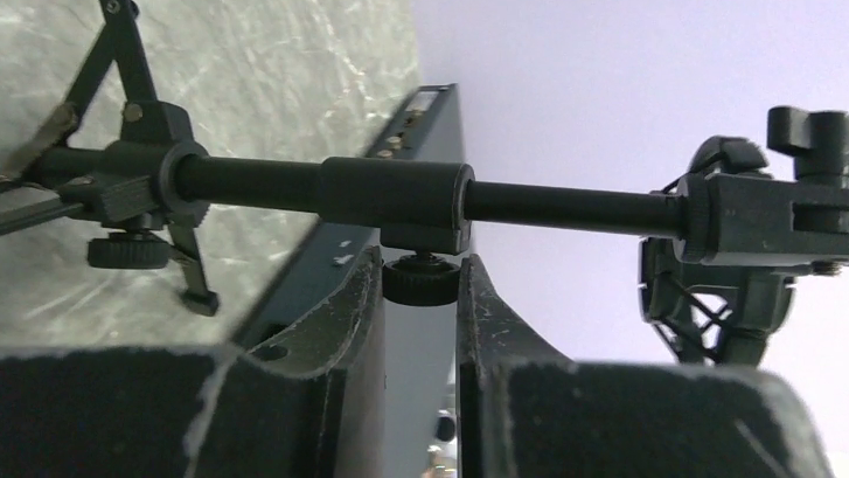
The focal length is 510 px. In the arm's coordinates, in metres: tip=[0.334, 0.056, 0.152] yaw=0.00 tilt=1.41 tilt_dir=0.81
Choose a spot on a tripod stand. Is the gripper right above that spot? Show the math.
Tripod stand: pixel (392, 188)
Spot straight below the gripper: (149, 243)
Error right in the picture ~ -0.012 m (measured parallel to the ground, though from here the point appears right of the landing spot)
Error up in the picture ~ 0.022 m
Picture right, in the arm's axes = (cos(yaw), sin(yaw)) = (cos(0.00), sin(0.00)) = (1.000, 0.000)
Picture up, in the arm's axes = (-sin(yaw), cos(yaw)) = (0.000, 1.000)
Move = error right * picture right + error up * picture up = -0.012 * (1.000, 0.000) + 0.022 * (0.000, 1.000) = (-0.012, 0.022) m
Target = tip + move = (0.334, 0.056) + (-0.012, 0.022) = (0.322, 0.078) m
Length of the move = sqrt((-0.012)**2 + 0.022**2) = 0.025 m
Lined up (within 0.02 m)? 0.025 >= 0.02, so no
